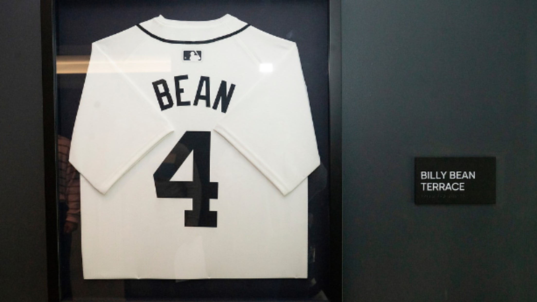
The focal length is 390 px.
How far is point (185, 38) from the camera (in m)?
0.838
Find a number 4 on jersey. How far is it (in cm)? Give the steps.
Position in the image: (198, 178)
Edge pixels: (185, 132), (196, 225)
Apparent size = sqrt((196 - 185)^2 + (225 - 132)^2) = 94 px
Real size ≈ 20.3 cm
Depth = focal length * real size / apparent size = 390 * 20.3 / 94 = 84.2 cm
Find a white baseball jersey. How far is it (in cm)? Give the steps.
Position in the image: (194, 155)
Edge pixels: (192, 21), (196, 277)
Apparent size = sqrt((196 - 192)^2 + (277 - 21)^2) = 256 px
Real size ≈ 55.4 cm
Depth = focal length * real size / apparent size = 390 * 55.4 / 256 = 84.4 cm
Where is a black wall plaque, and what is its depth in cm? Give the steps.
Position in the image: (455, 180)
Edge pixels: (414, 181), (496, 180)
Apparent size = sqrt((496 - 414)^2 + (181 - 180)^2) = 82 px
Real size ≈ 17.8 cm
Depth = focal length * real size / apparent size = 390 * 17.8 / 82 = 84.7 cm
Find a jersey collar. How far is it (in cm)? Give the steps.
Position in the image: (192, 29)
Edge pixels: (140, 29), (248, 25)
Apparent size = sqrt((248 - 140)^2 + (29 - 25)^2) = 108 px
Real size ≈ 23.7 cm
Depth = focal length * real size / apparent size = 390 * 23.7 / 108 = 85.6 cm
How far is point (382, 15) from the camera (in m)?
0.847
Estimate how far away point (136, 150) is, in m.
0.834
